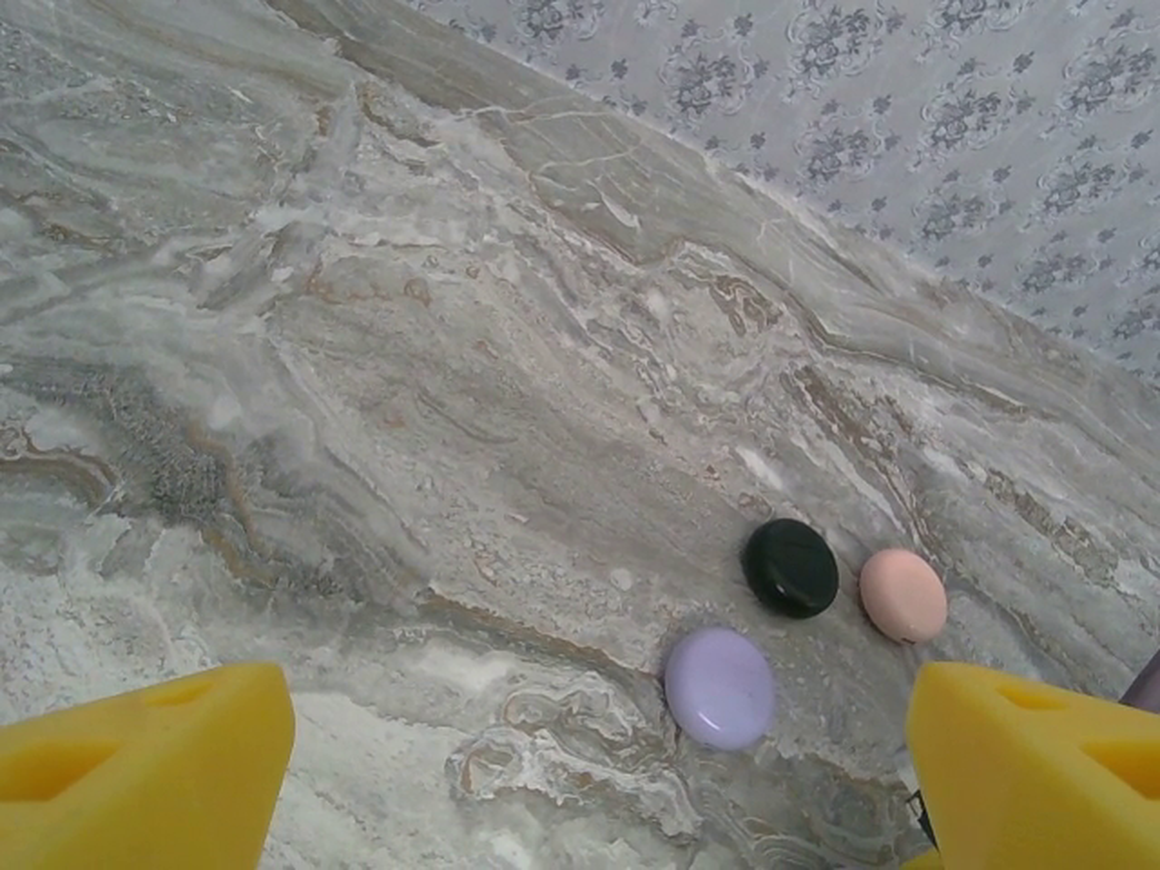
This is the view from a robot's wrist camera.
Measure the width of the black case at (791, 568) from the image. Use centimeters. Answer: 4.9 cm
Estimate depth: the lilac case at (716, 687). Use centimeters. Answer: 28.7 cm
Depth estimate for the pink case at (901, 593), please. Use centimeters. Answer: 35.8 cm
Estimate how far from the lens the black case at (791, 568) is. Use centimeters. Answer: 33.5 cm
